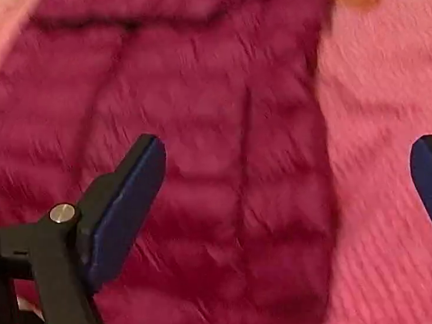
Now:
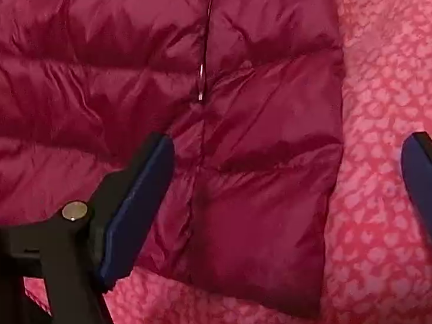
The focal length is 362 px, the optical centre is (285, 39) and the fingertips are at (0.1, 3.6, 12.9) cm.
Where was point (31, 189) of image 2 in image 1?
[125, 317]
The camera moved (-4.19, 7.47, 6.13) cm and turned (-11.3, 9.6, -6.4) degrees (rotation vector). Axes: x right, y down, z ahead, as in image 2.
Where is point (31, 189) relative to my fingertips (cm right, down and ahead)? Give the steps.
Same point in image 1: (125, 317)
Lens distortion: too large to triangulate
Depth ≈ 14.6 cm
Right of the camera ≈ -13.7 cm
Down from the camera ≈ 8.1 cm
Offset = (right, down, depth) - fingertips = (-13.7, 8.1, 14.6) - (0.1, 3.6, 12.9) = (-13.8, 4.5, 1.7) cm
Would the fingertips close on that exact spot? no
